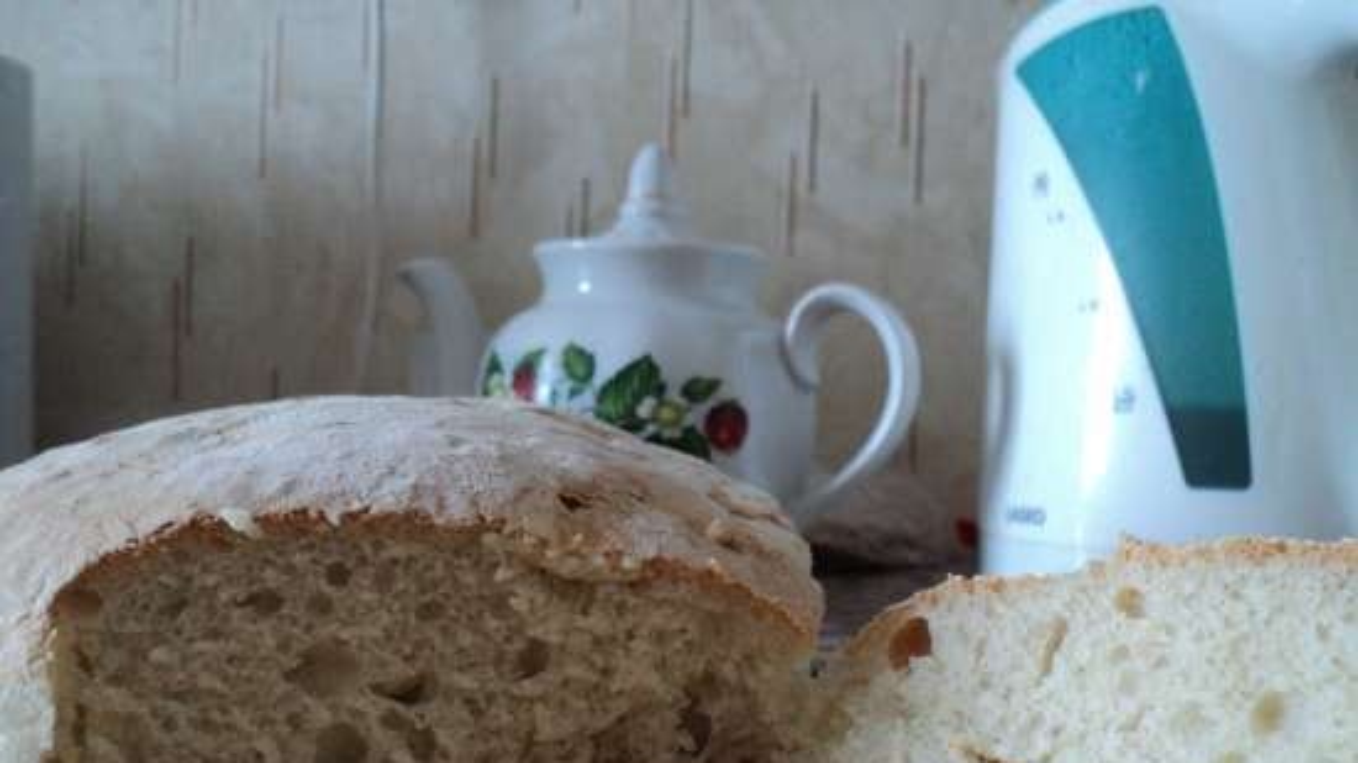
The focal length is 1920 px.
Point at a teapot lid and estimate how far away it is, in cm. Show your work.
Position in the image: (650, 213)
Edge pixels: (539, 245), (754, 250)
Span in pixels = √((754 − 539)² + (250 − 245)²) = 215 px
Physical span ≈ 9.2 cm
Distance = focal length × physical span / span in pixels = 1920 × 9.2 / 215 = 82.2 cm
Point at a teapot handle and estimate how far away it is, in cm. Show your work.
Position in the image: (897, 381)
Edge pixels: (848, 285), (858, 480)
Span in pixels = √((858 − 848)² + (480 − 285)²) = 195 px
Physical span ≈ 8.2 cm
Distance = focal length × physical span / span in pixels = 1920 × 8.2 / 195 = 80.7 cm
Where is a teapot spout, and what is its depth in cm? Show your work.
Position in the image: (445, 332)
Edge pixels: (433, 258), (453, 393)
Span in pixels = √((453 − 433)² + (393 − 258)²) = 136 px
Physical span ≈ 6.1 cm
Distance = focal length × physical span / span in pixels = 1920 × 6.1 / 136 = 86.1 cm
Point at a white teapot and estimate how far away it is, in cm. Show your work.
Position in the image: (667, 344)
Edge pixels: (401, 275), (914, 408)
Span in pixels = √((914 − 401)² + (408 − 275)²) = 530 px
Physical span ≈ 22.1 cm
Distance = focal length × physical span / span in pixels = 1920 × 22.1 / 530 = 80.1 cm
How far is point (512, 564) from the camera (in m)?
0.57
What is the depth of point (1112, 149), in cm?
70.7
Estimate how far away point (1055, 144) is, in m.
0.73
